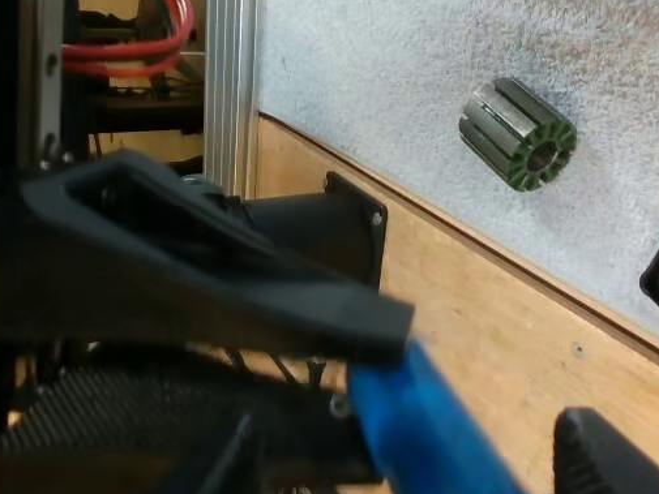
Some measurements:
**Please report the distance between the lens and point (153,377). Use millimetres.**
~173 millimetres

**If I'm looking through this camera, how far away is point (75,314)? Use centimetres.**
~13.9 centimetres

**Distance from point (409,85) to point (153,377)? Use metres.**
~0.341 metres

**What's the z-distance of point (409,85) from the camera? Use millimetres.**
~478 millimetres

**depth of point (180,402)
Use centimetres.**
~16.6 centimetres

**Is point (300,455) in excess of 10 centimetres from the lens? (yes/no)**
yes

